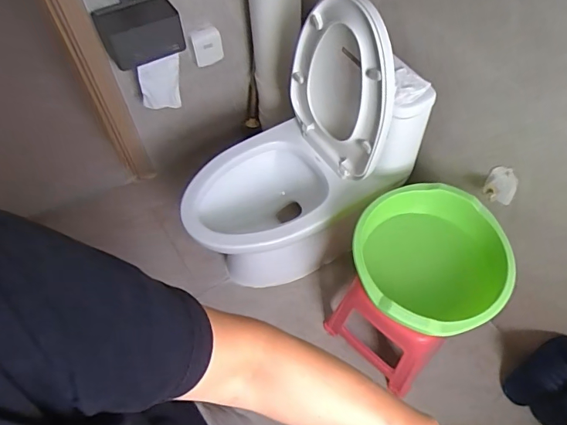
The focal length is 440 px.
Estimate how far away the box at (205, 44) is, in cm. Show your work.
Opposite edges: (203, 26), (212, 65)
True span ≈ 12.8 cm
Apparent span = sqrt((212 - 203)^2 + (65 - 26)^2) = 40 px
Distance = focal length * true span / apparent span = 440 * 12.8 / 40 = 140.8 cm
